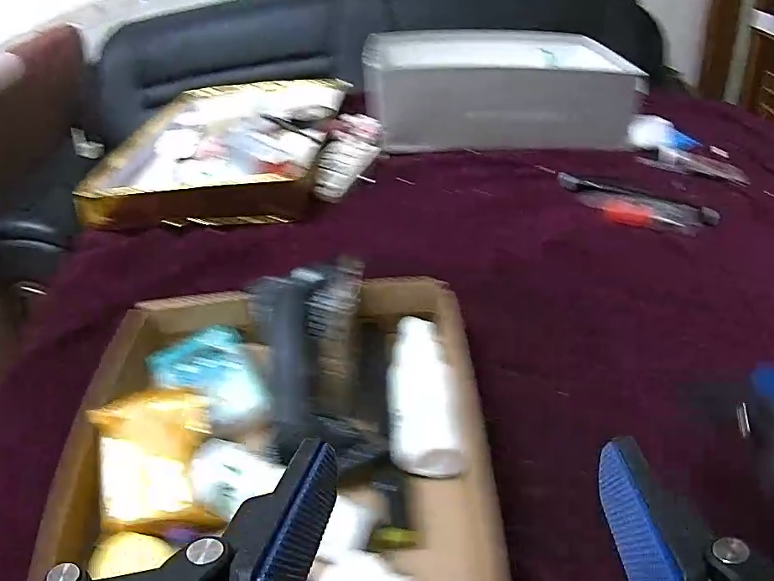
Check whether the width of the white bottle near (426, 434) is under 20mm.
no
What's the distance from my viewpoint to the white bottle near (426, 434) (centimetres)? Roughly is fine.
23cm
